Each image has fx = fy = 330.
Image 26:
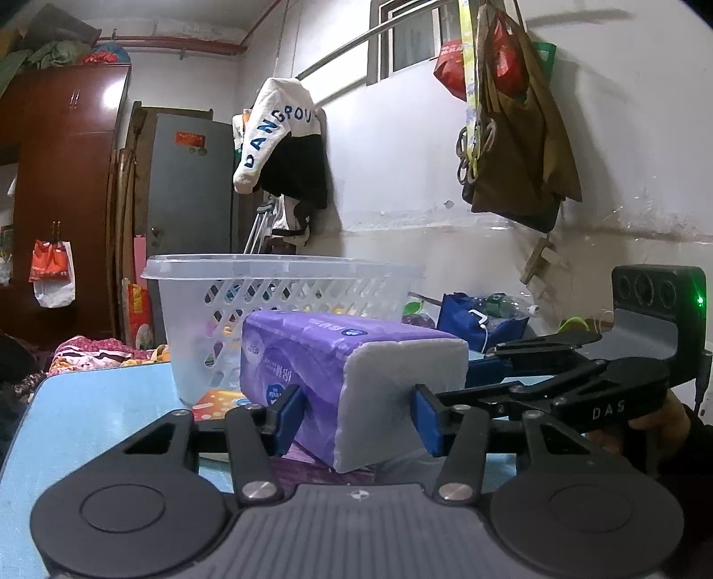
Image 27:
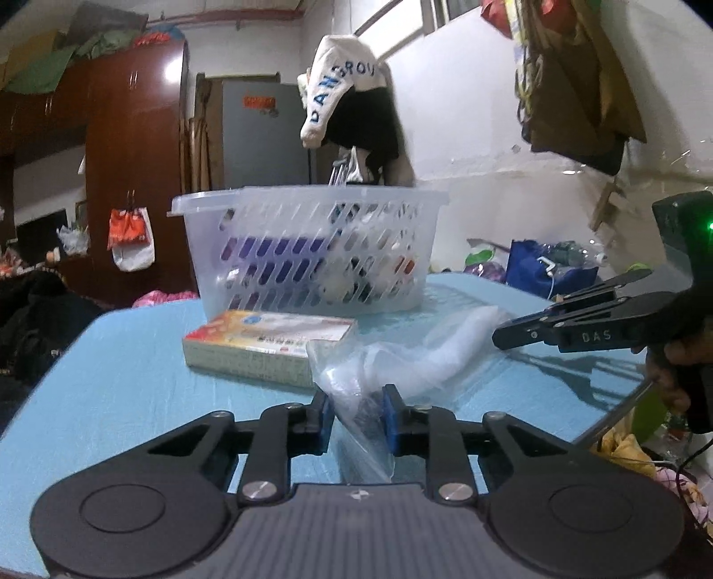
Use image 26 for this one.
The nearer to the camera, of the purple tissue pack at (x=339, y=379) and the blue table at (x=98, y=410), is the purple tissue pack.
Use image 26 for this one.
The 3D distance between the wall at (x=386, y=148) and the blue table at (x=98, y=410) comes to 51.5 in.
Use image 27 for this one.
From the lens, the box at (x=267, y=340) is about 8.8 in away.
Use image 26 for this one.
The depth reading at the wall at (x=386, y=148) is 48.2 in.
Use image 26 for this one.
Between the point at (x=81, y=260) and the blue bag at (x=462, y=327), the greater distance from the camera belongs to the point at (x=81, y=260).
